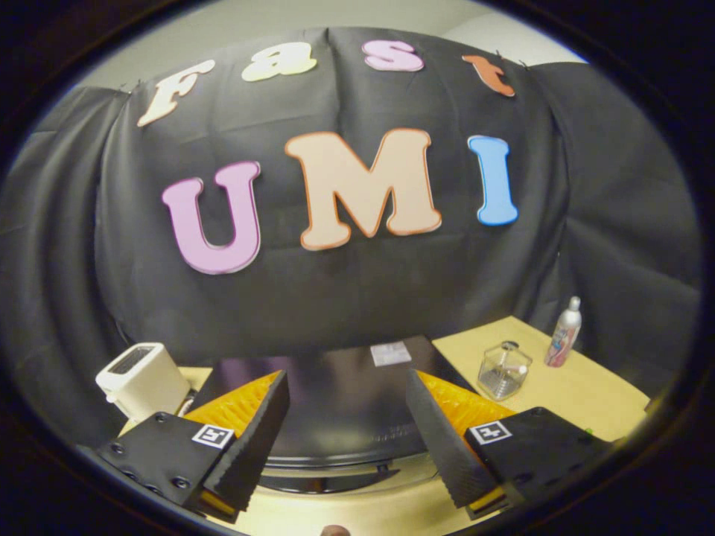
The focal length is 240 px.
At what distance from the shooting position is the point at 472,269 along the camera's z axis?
2.159 ft

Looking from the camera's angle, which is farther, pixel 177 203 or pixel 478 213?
pixel 478 213

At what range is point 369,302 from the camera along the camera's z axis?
62.9cm

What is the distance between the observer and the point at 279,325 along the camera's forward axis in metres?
0.607

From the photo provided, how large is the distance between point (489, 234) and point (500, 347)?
0.375 m

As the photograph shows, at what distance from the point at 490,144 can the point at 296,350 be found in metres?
0.914

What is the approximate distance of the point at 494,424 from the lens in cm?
6.1

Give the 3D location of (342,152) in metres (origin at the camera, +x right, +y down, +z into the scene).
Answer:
(-0.033, -0.317, 0.525)

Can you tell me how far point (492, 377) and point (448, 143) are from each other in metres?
0.673

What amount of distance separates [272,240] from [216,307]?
0.265 meters

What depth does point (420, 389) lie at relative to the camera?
113mm

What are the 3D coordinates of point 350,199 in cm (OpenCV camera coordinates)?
(-1.6, -18.7, 55.6)

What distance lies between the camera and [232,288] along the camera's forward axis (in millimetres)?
566

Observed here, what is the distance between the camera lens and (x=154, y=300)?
21.10 inches

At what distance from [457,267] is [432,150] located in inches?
14.90

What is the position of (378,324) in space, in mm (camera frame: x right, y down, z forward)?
(59, 178, 650)

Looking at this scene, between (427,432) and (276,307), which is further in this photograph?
(276,307)

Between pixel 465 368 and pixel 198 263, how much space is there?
0.741m

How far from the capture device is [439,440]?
2.85 inches

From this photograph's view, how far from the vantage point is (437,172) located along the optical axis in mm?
575

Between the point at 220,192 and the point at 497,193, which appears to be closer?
the point at 220,192

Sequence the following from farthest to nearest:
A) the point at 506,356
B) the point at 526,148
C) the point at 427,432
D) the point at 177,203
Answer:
the point at 526,148 > the point at 177,203 > the point at 506,356 > the point at 427,432

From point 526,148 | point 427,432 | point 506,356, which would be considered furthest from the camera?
point 526,148
